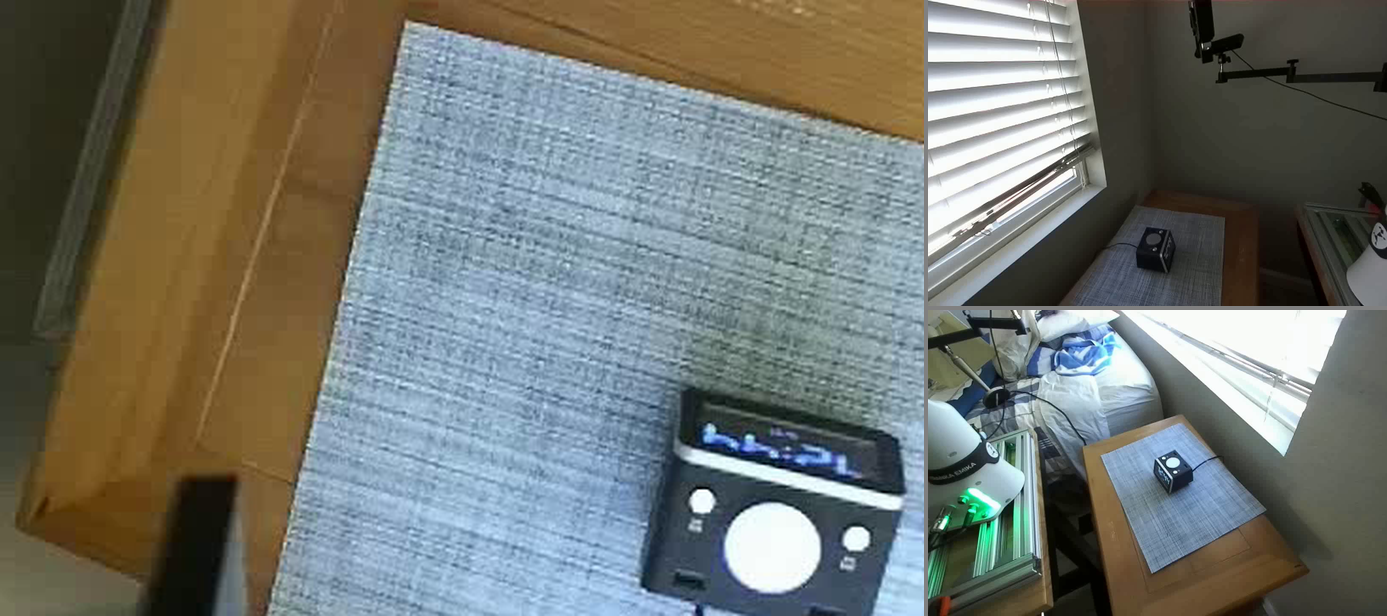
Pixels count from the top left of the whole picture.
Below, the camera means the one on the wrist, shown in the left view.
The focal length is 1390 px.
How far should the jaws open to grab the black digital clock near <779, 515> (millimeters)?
95 millimeters.
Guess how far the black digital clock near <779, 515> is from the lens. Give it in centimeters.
58 centimeters.
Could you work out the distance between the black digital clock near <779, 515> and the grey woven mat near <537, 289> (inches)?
6 inches.
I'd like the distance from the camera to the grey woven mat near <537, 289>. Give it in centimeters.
66 centimeters.
